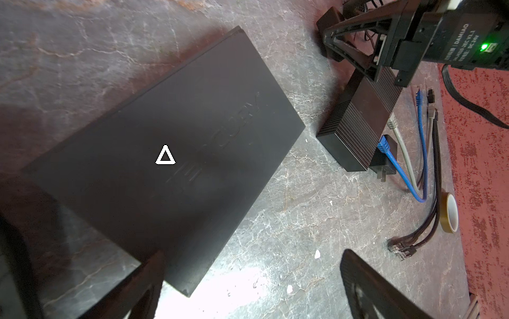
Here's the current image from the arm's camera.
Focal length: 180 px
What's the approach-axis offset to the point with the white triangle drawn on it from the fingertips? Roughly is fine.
about 4 cm
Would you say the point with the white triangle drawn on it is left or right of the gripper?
left
